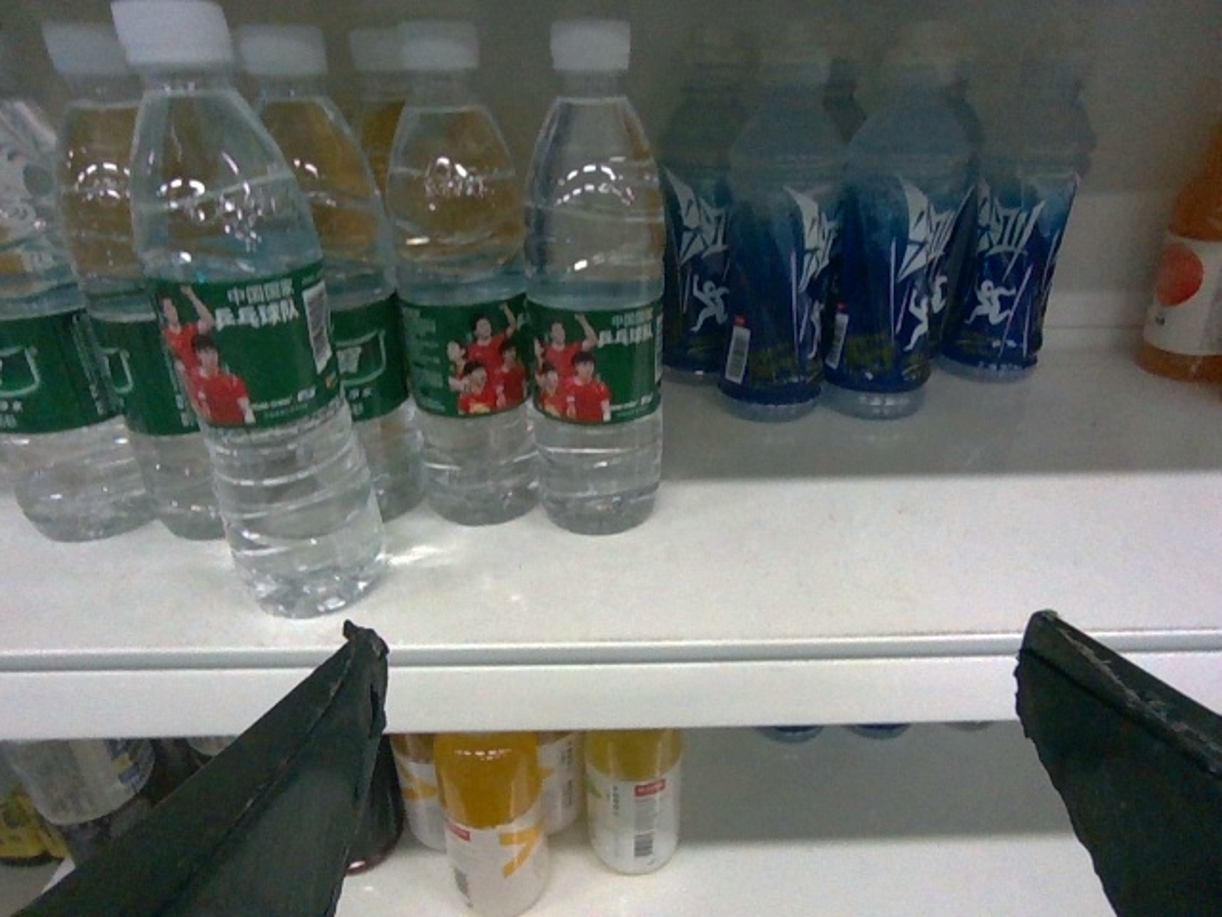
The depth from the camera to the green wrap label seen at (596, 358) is 33 centimeters.
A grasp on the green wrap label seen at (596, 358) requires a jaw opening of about 6 centimeters.
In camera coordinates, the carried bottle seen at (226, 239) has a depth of 25 centimeters.
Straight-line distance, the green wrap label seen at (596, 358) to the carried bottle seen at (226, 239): 15 centimeters.
